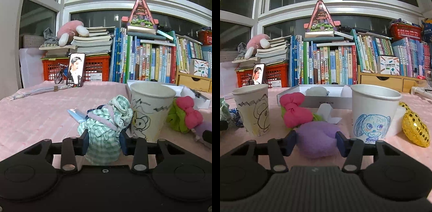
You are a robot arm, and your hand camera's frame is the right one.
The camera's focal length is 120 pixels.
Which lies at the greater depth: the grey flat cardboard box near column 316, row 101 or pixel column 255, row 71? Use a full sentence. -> Measured from the camera, the farther of the grey flat cardboard box near column 316, row 101 and pixel column 255, row 71 is pixel column 255, row 71.
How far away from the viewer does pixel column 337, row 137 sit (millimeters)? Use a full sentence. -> The picture puts pixel column 337, row 137 at a depth of 122 mm.
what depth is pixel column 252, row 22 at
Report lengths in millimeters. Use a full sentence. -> Pixel column 252, row 22 appears at a camera distance of 653 mm.
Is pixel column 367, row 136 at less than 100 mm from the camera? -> nope
